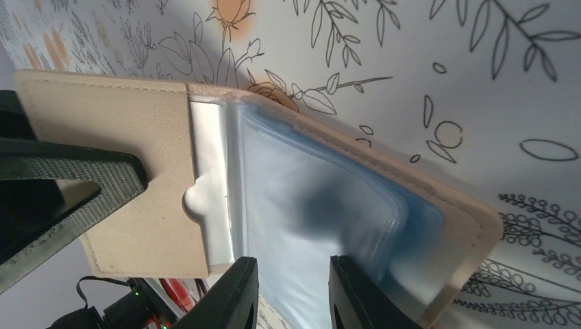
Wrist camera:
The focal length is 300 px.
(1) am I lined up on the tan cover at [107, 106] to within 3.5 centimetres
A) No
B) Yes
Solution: A
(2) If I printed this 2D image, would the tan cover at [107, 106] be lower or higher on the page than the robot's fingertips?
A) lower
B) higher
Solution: B
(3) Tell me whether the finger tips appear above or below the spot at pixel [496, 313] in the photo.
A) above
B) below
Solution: A
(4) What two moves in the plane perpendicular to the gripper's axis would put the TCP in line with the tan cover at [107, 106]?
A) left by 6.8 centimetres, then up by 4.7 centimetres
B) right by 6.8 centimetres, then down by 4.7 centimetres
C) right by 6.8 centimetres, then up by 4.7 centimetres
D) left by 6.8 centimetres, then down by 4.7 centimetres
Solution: A
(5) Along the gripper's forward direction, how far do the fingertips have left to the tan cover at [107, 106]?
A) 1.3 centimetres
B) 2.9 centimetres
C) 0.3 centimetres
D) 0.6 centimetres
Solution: B
